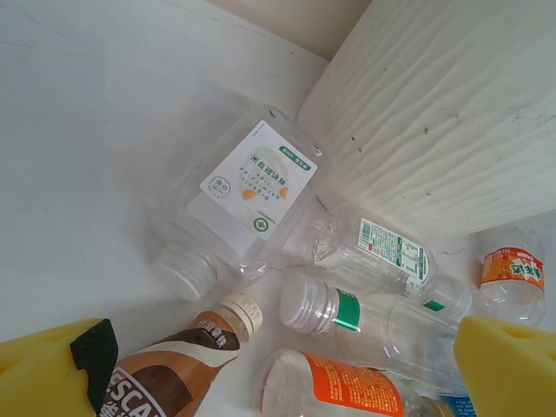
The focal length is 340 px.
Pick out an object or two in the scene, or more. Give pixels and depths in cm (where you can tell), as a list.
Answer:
- brown coffee bottle (175, 373): 18.2 cm
- orange-labelled bottle (347, 386): 21.2 cm
- square clear bottle (251, 187)
- bin wall (452, 114): 20.4 cm

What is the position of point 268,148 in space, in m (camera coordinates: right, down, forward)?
(-0.008, -0.046, 0.265)

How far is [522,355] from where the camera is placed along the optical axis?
0.223 ft

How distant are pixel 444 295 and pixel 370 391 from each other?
0.13m

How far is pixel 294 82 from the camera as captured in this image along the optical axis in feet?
1.28

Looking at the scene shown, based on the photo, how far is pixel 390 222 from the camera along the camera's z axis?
11.08 inches

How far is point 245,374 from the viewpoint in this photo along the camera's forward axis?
242mm

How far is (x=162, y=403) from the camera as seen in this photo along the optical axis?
0.17 metres

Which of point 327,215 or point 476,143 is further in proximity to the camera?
point 327,215

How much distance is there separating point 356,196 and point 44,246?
0.23 metres

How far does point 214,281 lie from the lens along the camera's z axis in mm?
220

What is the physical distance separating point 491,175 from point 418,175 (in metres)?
0.05

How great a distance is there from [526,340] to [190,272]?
17.4 centimetres

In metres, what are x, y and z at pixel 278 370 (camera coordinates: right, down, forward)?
(0.000, 0.109, 0.227)

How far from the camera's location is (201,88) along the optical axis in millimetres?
327

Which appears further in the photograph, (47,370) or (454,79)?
(454,79)

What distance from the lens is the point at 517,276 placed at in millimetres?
357

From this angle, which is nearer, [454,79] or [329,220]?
[454,79]
